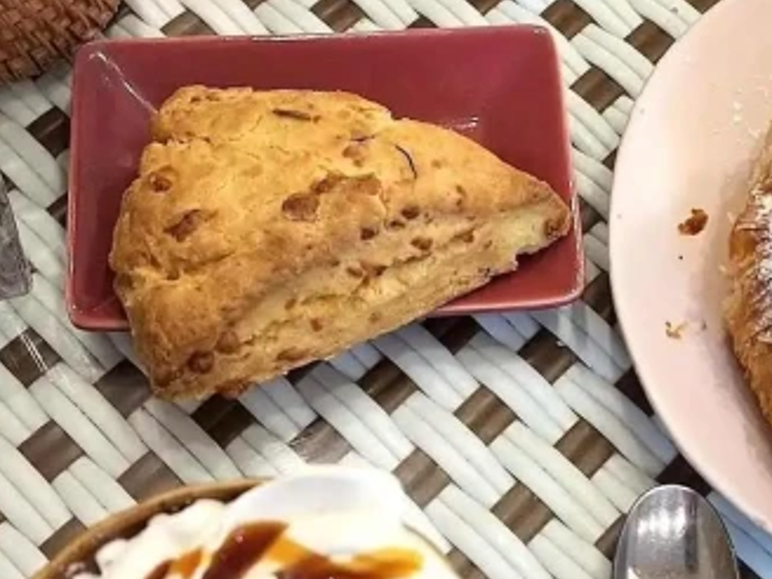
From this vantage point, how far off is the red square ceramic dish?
around 65.1 cm

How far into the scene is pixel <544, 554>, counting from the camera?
around 61.2 cm

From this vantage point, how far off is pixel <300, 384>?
around 62.6 cm

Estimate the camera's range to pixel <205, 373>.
around 59.4 cm

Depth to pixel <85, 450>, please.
around 61.6 cm

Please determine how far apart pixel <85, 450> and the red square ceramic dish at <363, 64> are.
around 13.4 cm

